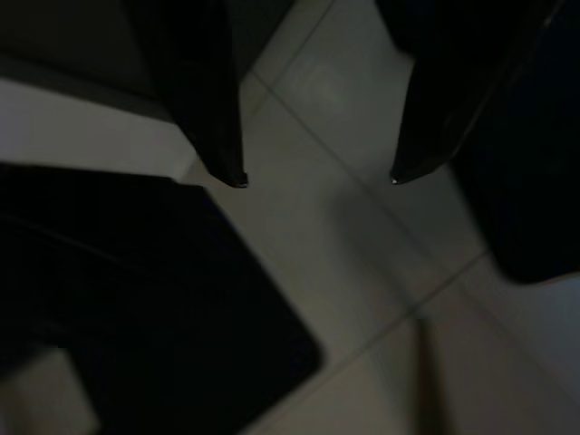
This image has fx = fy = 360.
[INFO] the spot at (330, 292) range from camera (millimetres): 871
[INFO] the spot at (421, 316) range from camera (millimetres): 771
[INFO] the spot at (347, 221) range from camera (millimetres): 848
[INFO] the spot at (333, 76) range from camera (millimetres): 844
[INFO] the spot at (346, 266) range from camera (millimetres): 853
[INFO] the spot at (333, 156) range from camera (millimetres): 856
